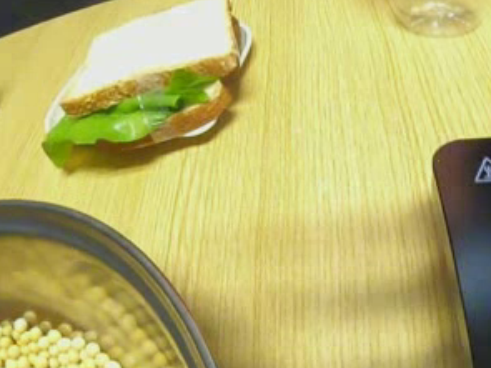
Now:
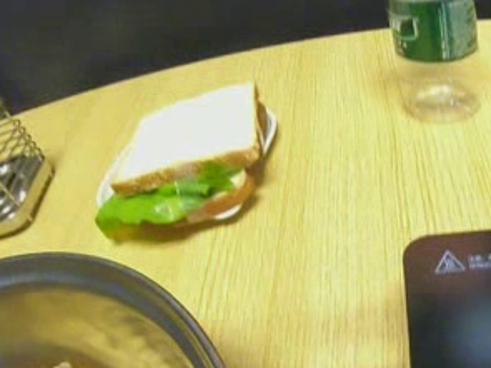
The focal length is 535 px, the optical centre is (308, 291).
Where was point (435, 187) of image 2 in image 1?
[441, 100]
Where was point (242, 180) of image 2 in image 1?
[217, 92]
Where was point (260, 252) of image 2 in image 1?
[241, 172]
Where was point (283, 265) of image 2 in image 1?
[271, 185]
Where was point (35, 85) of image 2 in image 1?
out of view
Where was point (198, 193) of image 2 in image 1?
[166, 107]
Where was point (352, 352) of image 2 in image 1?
[361, 281]
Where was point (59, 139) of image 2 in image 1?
[3, 71]
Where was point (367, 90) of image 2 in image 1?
[353, 6]
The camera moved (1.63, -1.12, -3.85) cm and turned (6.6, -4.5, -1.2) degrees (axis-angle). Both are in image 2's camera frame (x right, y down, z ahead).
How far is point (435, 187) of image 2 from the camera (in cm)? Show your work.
Same point in image 1: (441, 100)
Lens distortion: too large to triangulate
Estimated depth ~ 29.7 cm
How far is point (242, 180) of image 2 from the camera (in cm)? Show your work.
Same point in image 1: (217, 92)
Lens distortion: too large to triangulate
Estimated depth ~ 29.8 cm
